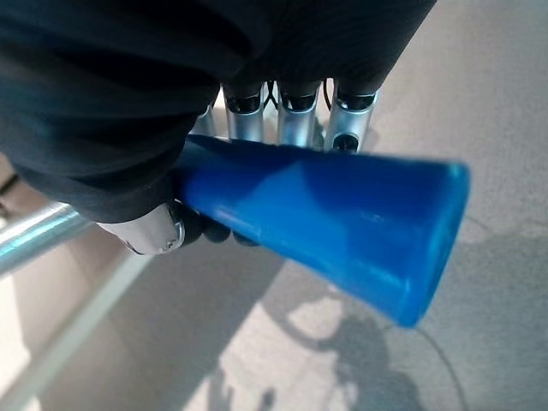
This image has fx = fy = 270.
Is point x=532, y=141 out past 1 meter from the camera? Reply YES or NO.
NO
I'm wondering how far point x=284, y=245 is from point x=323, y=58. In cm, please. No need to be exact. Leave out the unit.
5
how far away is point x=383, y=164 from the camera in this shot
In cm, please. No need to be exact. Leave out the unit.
7
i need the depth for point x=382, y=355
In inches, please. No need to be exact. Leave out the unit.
14
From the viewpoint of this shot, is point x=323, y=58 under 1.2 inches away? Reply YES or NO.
NO
